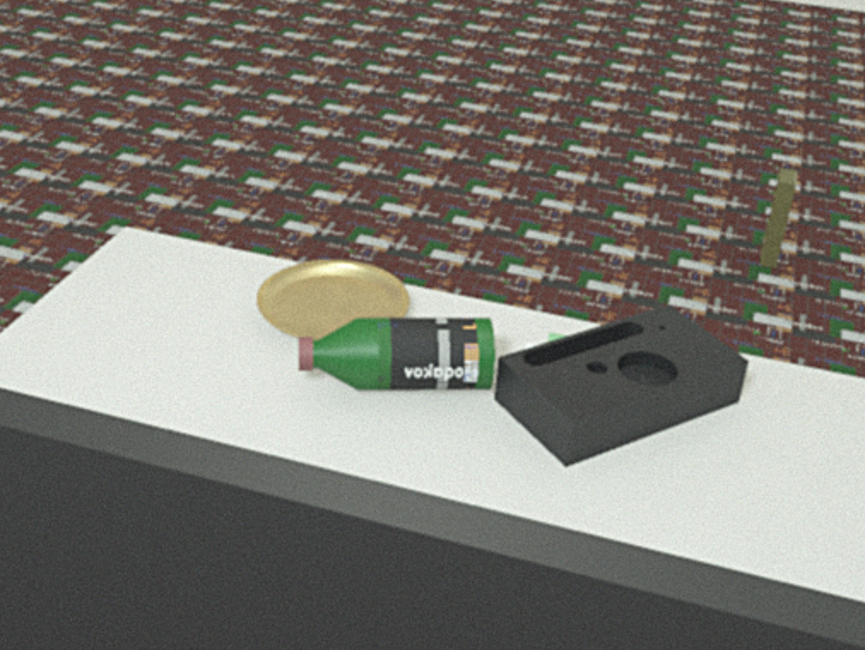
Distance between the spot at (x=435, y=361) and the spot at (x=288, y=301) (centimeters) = 21.2
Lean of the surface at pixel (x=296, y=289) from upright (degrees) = 88
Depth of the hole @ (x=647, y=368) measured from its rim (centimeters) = 1.5
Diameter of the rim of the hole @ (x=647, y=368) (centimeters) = 5.3
